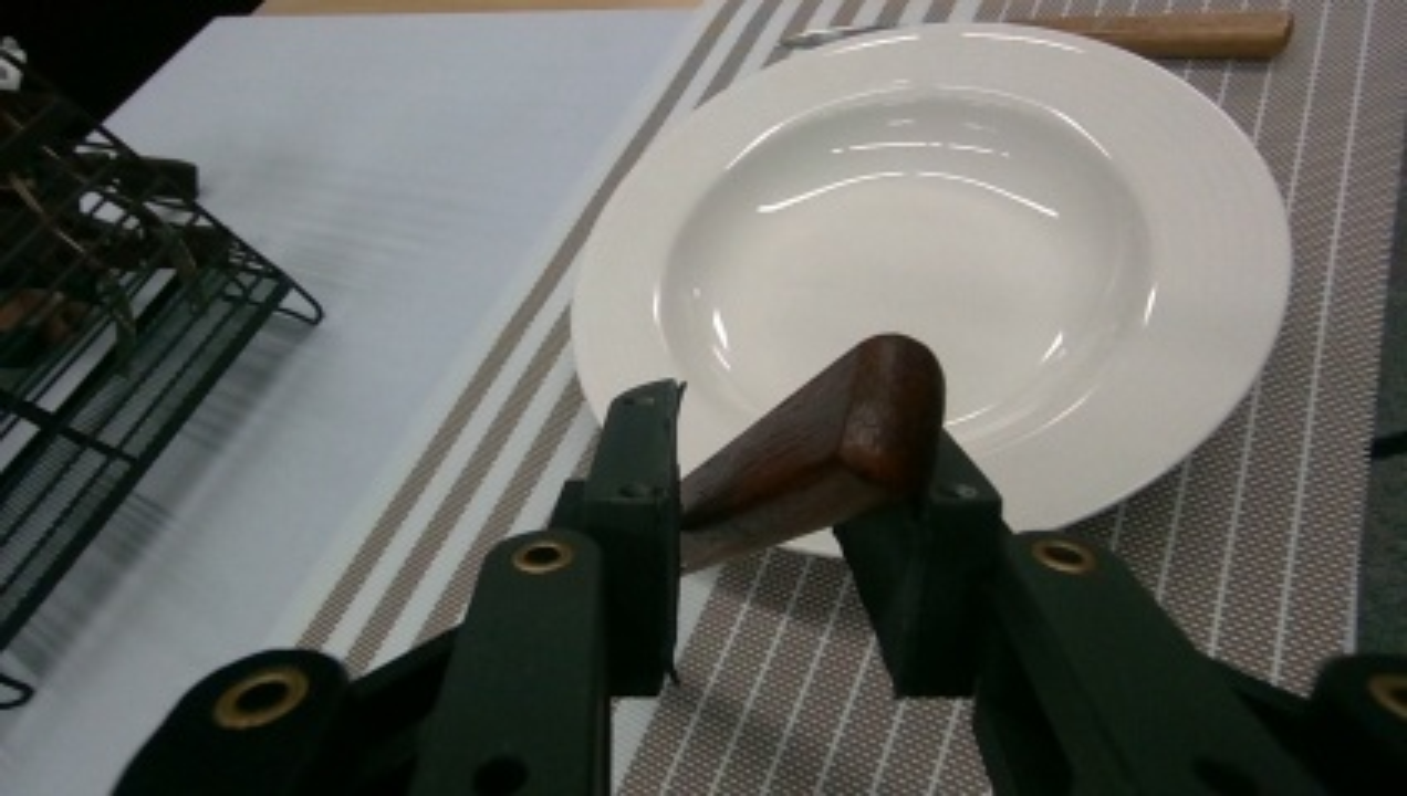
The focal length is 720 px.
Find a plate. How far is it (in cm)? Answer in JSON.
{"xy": [970, 187], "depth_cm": 25.9}
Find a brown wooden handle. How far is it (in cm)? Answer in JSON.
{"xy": [867, 452], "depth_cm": 7.2}
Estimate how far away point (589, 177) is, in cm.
34.5
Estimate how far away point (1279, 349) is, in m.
0.21
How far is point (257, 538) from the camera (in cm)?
29.1
